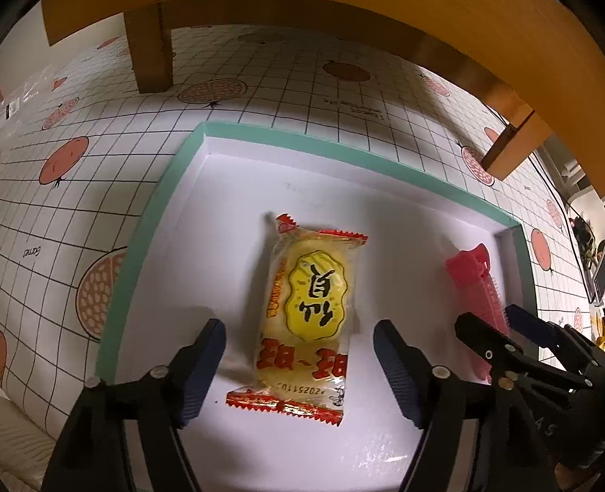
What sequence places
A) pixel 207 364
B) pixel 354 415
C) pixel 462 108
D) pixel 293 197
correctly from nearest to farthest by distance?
pixel 207 364
pixel 354 415
pixel 293 197
pixel 462 108

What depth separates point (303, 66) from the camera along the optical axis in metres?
0.265

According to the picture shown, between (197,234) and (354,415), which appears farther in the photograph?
(197,234)

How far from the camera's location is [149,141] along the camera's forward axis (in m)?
0.171

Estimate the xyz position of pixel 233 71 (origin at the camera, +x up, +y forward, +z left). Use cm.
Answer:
(21.4, 23.6, 8.2)

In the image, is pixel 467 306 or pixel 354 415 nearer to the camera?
pixel 354 415

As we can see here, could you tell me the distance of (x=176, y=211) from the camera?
143 mm

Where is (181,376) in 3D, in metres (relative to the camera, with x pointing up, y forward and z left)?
(-0.043, 0.066, 0.040)

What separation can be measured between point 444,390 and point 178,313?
130 mm

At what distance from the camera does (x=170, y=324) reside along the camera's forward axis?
0.117m

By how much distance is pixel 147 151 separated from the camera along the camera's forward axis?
0.165 meters

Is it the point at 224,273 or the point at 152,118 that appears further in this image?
the point at 152,118

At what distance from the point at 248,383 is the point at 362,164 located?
158 mm

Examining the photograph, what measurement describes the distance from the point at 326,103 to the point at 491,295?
0.770ft

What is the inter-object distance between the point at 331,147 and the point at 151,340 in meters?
0.165

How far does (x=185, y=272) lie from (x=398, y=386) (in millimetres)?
124

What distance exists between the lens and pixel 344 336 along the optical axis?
108mm

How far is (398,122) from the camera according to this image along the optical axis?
240 mm

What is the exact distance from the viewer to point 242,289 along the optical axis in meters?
0.133

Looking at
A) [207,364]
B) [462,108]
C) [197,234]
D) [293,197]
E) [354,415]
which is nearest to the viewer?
[207,364]

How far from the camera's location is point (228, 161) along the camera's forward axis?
0.554 feet

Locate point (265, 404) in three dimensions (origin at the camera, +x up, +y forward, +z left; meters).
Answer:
(-0.072, 0.094, 0.017)

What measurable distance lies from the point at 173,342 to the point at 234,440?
0.064 meters
